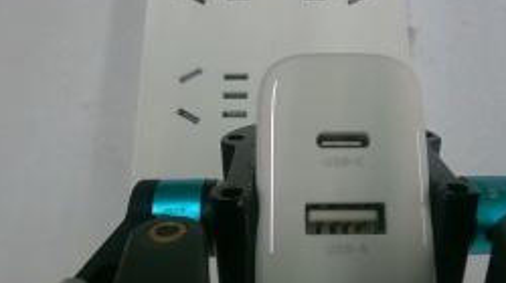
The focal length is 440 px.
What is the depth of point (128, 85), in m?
0.171
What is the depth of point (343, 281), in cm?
8.4
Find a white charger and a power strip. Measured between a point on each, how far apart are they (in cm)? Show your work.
White charger: pixel (343, 239), depth ≈ 8.5 cm
Power strip: pixel (254, 3), depth ≈ 14.6 cm
Offset across the image ≈ 7.5 cm
Depth offset = 14.6 − 8.5 = 6.1 cm
Straight-line distance = √(offset across the image² + depth offset²) = √(7.5² + 6.1²) = 9.7 cm
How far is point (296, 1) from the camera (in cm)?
14.6
